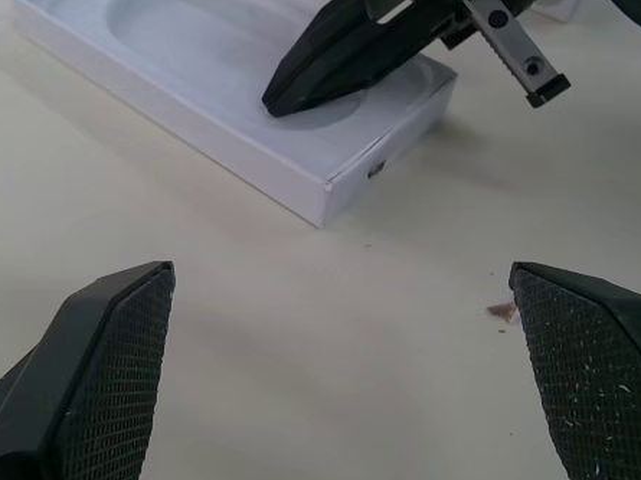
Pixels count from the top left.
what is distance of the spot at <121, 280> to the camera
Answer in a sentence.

The distance from the camera to the spot at <121, 280> is 8.6 cm.

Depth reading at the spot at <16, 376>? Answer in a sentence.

The picture puts the spot at <16, 376> at a depth of 6.4 cm.

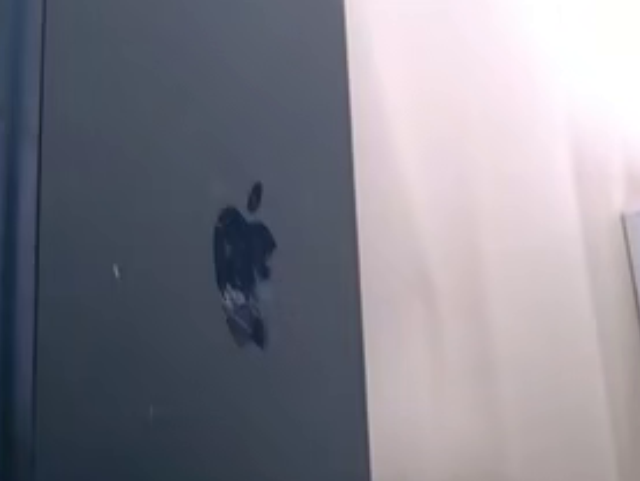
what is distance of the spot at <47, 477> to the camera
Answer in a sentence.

The distance from the camera to the spot at <47, 477> is 6.6 cm.

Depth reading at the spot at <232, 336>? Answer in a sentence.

The picture puts the spot at <232, 336> at a depth of 9.8 cm.

